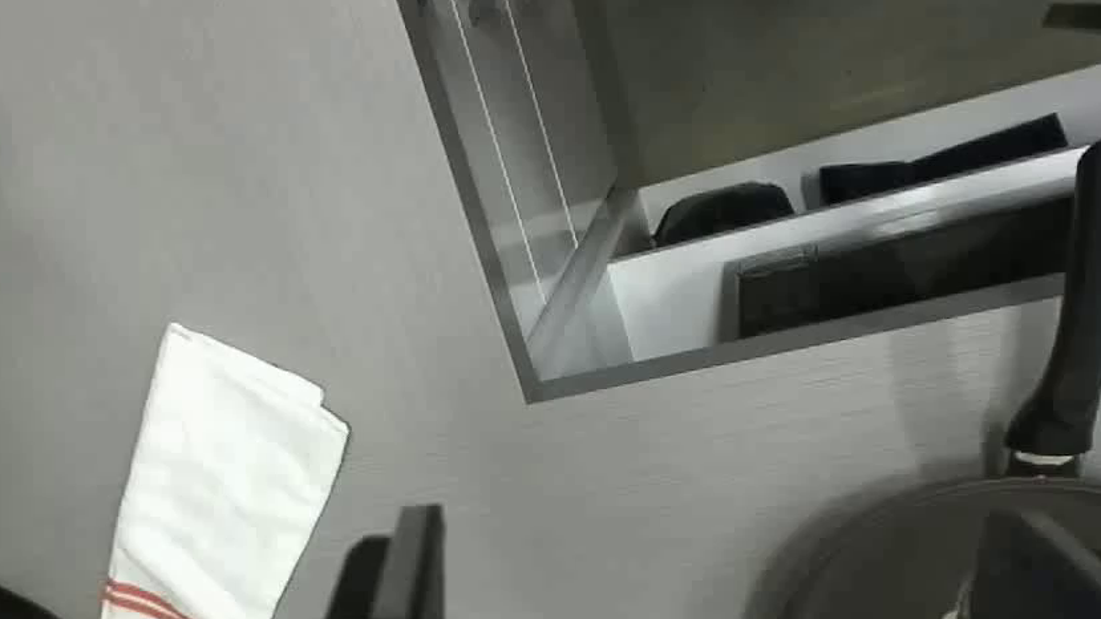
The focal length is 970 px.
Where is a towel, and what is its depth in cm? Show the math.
Position in the image: (241, 440)
Endpoints: (123, 497), (305, 545)
Size in the image = √((305 − 123)² + (545 − 497)²) = 188 px
Real size ≈ 16.0 cm
Distance = focal length × real size ÷ size in the image = 970 × 16.0 ÷ 188 = 82.6 cm
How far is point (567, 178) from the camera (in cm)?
108.4
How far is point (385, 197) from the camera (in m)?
0.644
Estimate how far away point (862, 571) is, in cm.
65.9
